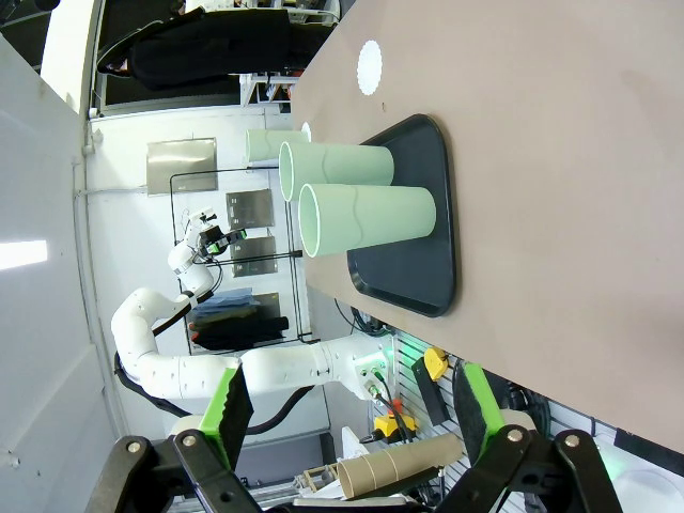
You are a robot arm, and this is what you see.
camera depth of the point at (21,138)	2.03 meters
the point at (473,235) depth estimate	0.42 meters
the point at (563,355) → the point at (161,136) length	4.33 meters
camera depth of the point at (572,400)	0.30 meters
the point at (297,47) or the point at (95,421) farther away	The point at (95,421)
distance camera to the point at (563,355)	0.31 meters
